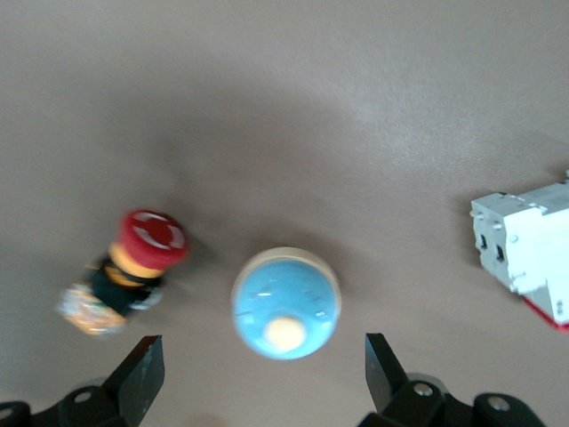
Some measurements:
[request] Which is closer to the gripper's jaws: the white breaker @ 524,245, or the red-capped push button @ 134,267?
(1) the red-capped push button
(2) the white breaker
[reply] 1
